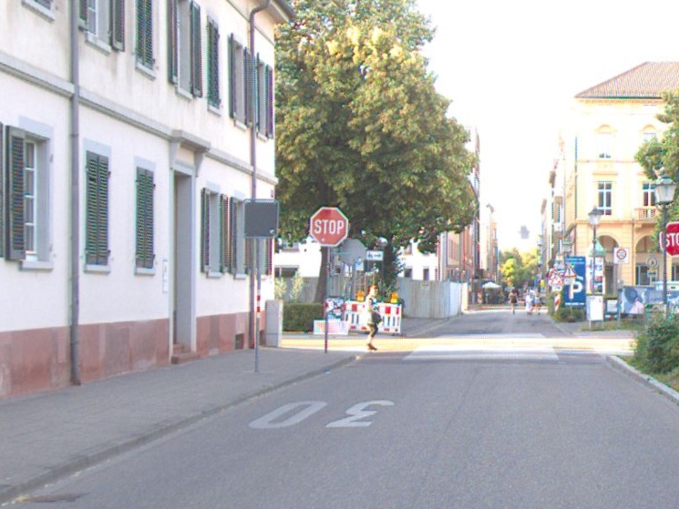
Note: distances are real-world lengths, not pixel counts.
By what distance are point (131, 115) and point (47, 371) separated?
229 inches

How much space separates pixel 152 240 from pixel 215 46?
22.9ft

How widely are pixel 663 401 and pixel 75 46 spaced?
9810mm

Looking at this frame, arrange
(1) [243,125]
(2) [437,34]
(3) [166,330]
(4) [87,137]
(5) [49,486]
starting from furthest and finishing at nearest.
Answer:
(2) [437,34]
(1) [243,125]
(3) [166,330]
(4) [87,137]
(5) [49,486]

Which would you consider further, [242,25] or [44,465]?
[242,25]

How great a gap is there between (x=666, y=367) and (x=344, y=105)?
33.5 metres

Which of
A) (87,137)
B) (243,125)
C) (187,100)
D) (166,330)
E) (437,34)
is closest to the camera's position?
(87,137)

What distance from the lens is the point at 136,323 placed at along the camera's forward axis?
2552cm

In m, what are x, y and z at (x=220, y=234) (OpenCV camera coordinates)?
(-2.54, -0.41, 32.56)

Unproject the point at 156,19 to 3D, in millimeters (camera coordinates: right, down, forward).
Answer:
(-3214, -4003, 27181)

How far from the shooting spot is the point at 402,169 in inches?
2120

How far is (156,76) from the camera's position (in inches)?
1064

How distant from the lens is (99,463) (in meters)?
14.4

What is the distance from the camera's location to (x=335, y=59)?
54053 millimetres

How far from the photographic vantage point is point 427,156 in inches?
2098

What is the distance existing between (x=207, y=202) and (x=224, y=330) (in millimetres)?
3247

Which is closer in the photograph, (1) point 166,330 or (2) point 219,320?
(1) point 166,330

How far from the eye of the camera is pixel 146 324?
26177 mm

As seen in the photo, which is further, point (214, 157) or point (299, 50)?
point (299, 50)

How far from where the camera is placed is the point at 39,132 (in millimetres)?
20797

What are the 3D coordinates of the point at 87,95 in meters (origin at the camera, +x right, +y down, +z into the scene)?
(-3.72, -2.27, 22.89)

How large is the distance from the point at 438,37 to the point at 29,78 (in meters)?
40.4

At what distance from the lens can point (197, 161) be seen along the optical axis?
1188 inches
